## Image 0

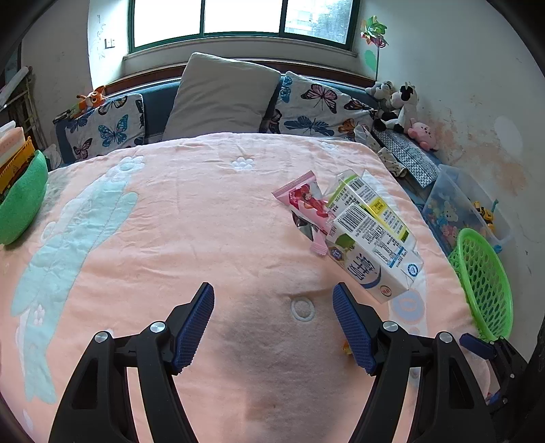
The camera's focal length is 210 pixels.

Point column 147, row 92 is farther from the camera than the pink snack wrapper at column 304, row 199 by 54 centimeters.
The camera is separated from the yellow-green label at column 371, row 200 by 23 centimeters.
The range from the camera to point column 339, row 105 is 97 centimeters.
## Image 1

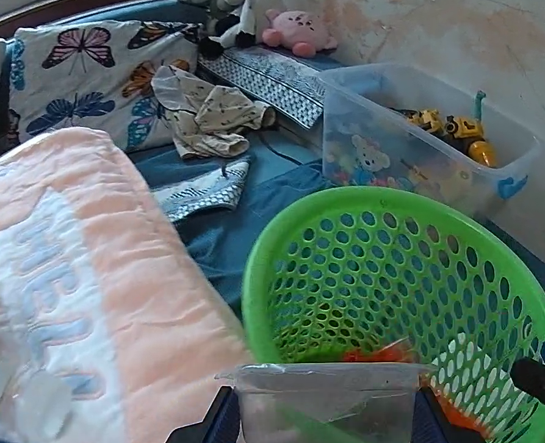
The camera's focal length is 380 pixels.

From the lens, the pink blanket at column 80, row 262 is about 27 centimeters away.
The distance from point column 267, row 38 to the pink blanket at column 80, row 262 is 97 centimeters.
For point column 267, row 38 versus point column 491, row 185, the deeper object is point column 267, row 38.
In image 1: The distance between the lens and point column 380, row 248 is 37 centimeters.
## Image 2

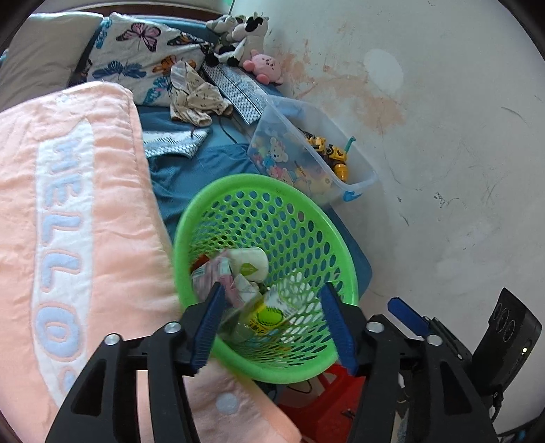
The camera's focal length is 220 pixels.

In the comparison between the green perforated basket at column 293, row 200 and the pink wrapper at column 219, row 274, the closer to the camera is the pink wrapper.
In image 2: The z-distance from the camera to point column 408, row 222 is 72 centimeters.
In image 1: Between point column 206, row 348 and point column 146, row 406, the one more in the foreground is point column 146, row 406.
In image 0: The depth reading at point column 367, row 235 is 20 centimeters.
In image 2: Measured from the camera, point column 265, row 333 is 34 centimeters away.
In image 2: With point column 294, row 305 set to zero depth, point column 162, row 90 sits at 36 centimeters.
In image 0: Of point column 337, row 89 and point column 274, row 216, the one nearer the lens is point column 274, row 216.
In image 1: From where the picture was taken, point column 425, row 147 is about 62 centimeters away.
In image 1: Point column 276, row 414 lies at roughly 9 centimeters from the camera.
